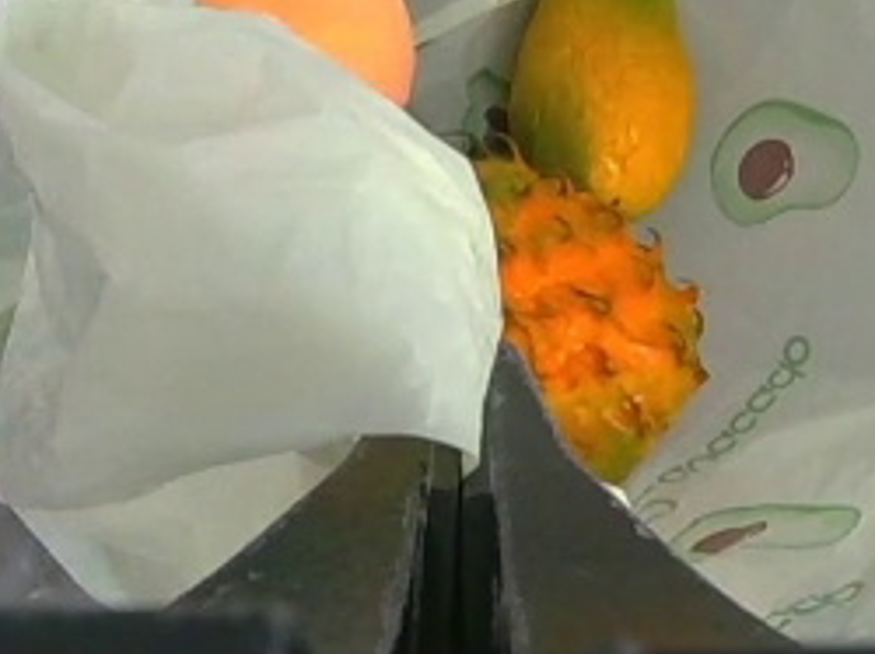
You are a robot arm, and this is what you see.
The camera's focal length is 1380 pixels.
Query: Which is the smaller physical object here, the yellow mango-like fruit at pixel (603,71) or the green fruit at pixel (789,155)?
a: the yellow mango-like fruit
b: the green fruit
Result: b
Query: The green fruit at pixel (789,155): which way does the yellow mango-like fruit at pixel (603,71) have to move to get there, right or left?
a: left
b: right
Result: b
